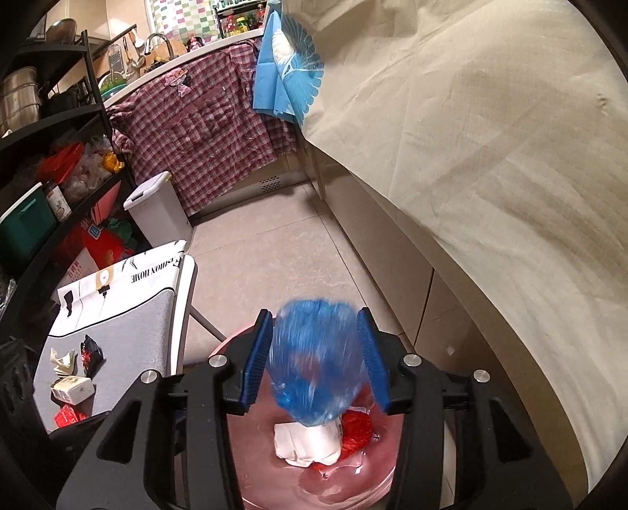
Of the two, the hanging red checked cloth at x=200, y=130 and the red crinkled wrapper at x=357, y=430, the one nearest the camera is the red crinkled wrapper.
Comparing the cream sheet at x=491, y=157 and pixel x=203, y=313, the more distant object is pixel x=203, y=313.
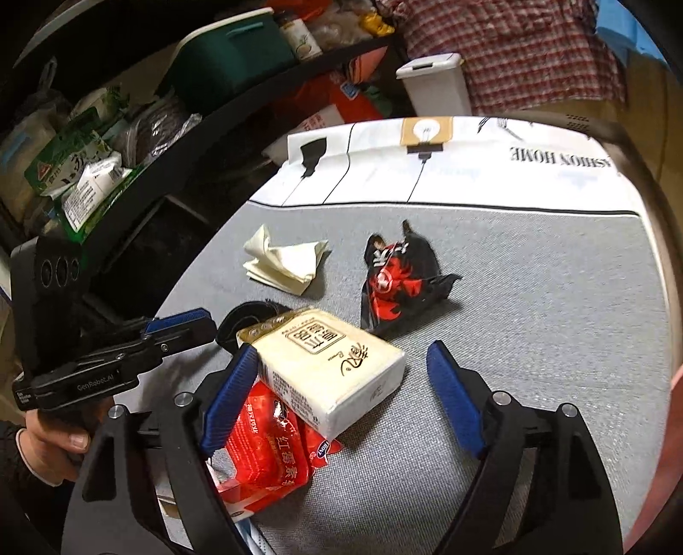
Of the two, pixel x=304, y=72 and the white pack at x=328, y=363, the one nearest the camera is the white pack at x=328, y=363.
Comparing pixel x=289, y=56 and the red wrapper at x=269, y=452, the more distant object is pixel x=289, y=56.
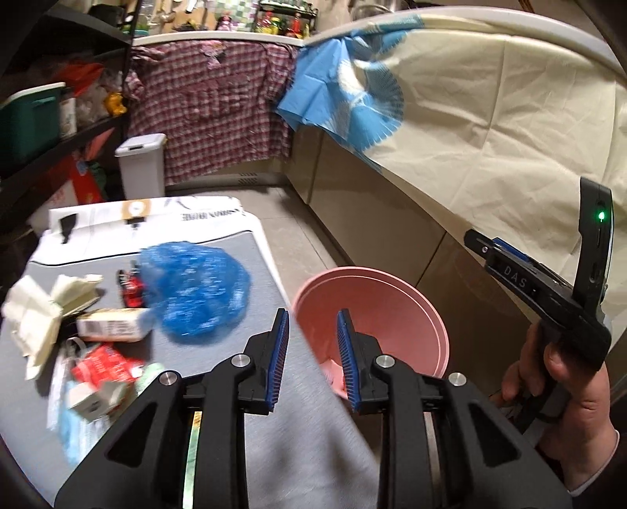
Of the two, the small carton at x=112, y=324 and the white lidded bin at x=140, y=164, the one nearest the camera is the small carton.
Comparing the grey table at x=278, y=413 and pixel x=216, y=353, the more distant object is pixel x=216, y=353.
